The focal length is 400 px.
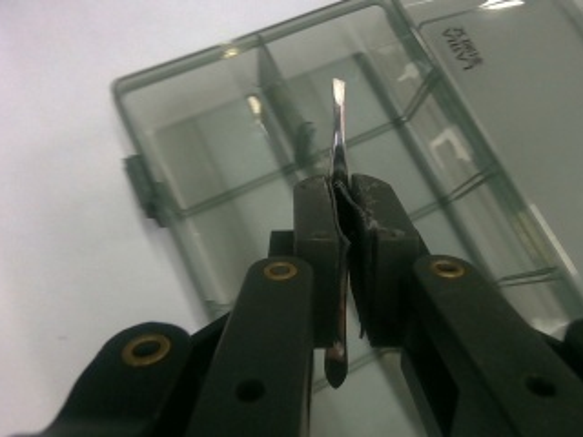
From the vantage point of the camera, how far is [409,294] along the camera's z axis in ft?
0.25

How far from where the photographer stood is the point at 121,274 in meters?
0.18

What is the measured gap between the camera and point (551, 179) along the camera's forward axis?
20.3 cm

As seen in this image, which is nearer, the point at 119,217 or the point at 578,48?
the point at 119,217

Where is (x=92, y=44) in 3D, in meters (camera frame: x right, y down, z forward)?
(-0.104, -0.091, 0.210)

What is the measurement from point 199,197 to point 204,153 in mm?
23

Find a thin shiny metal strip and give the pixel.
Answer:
(337, 128)

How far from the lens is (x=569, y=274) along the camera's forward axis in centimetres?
15.3

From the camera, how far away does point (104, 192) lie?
0.19m

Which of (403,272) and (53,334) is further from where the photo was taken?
(53,334)

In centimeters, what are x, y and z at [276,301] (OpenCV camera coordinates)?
(-0.3, 1.4, 6.8)

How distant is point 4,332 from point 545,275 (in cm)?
23.2

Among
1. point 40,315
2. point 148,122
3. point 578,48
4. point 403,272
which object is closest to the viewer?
point 403,272

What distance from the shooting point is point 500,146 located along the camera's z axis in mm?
206

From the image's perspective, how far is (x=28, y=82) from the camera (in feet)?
0.67

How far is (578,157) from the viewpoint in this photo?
8.17 inches

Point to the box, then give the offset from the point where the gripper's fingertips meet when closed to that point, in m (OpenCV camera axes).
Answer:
[197, 144], offset (-0.060, -0.043, 0.087)

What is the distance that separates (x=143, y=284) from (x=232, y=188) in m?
0.06

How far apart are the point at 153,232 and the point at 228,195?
38 millimetres
